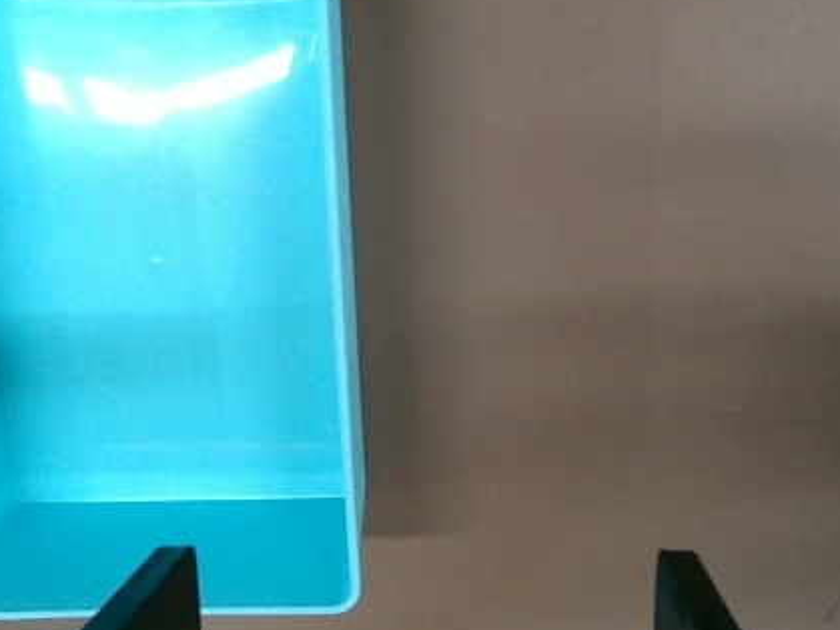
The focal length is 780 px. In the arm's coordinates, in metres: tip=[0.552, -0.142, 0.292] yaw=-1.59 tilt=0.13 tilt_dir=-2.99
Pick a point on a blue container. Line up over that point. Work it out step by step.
Blue container: at (93, 340)
Going straight down, the gripper lands at: (446, 296)
Error right in the image ≈ -0.209 m
Error up in the image ≈ -0.021 m
Image right, in the arm's axes = (cos(yaw), sin(yaw)) = (cos(-1.59), sin(-1.59)) = (-0.019, -1.000)
Image up, in the arm's axes = (-sin(yaw), cos(yaw)) = (1.000, -0.019)
Move = error right × image right + error up × image up = -0.209 × (-0.019, -1.000) + (-0.021) × (1.000, -0.019) = (-0.017, 0.209) m
Goal = tip + move = (0.552, -0.142) + (-0.017, 0.209) = (0.535, 0.067) m
Length of the move = √((-0.017)² + 0.209²) = 0.210 m
Already lined up (within 0.02 m)? 0.210 ≥ 0.02, so no
